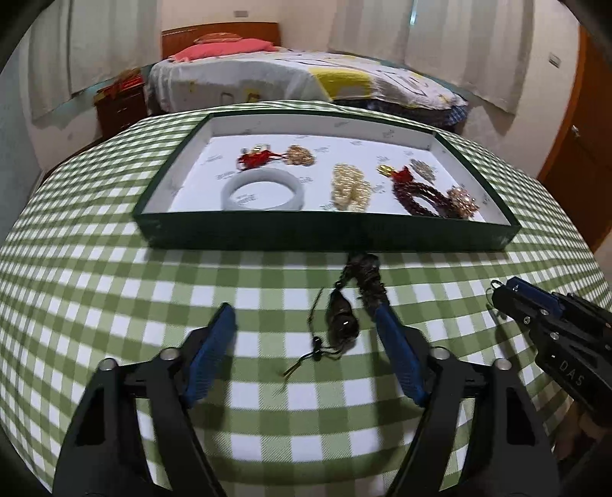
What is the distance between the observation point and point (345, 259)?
0.525ft

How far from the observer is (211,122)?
265mm

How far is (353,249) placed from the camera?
0.540 ft

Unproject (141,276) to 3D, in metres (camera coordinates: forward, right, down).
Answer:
(0.135, -0.116, 0.021)

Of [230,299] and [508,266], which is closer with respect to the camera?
[230,299]

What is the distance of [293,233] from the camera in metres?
0.147

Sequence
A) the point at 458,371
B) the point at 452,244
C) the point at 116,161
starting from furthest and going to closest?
the point at 116,161, the point at 452,244, the point at 458,371

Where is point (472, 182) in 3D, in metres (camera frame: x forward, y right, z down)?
(0.226, 0.200, -0.077)

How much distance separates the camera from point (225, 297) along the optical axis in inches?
5.26

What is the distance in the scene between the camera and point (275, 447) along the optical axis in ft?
0.264

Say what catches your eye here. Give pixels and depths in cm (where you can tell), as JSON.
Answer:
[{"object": "pale jade bangle", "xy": [263, 188]}, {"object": "dark corded pendant", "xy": [342, 319], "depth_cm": 12.3}, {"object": "red knotted charm", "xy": [254, 158], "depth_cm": 22.1}, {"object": "shallow dark green tray", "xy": [329, 231], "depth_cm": 14.7}]

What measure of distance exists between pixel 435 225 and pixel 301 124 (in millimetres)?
222

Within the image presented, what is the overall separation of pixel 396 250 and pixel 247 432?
0.153 metres

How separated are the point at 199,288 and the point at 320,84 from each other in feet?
1.699

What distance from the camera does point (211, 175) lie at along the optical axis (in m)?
0.214

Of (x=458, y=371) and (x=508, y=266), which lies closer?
(x=458, y=371)

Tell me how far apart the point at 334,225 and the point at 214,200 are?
0.110m

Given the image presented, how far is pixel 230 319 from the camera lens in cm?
10.9
